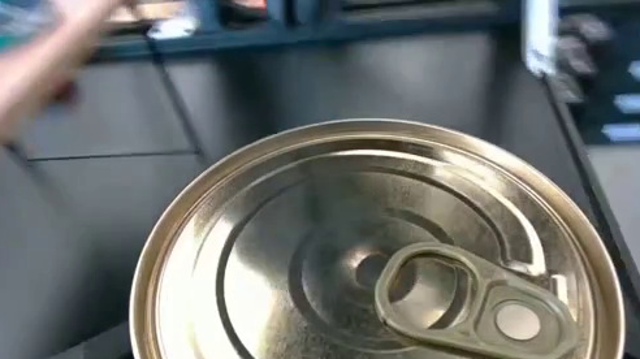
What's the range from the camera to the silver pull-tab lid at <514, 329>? 7.2 centimetres
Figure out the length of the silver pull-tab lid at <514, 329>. 3.4 centimetres
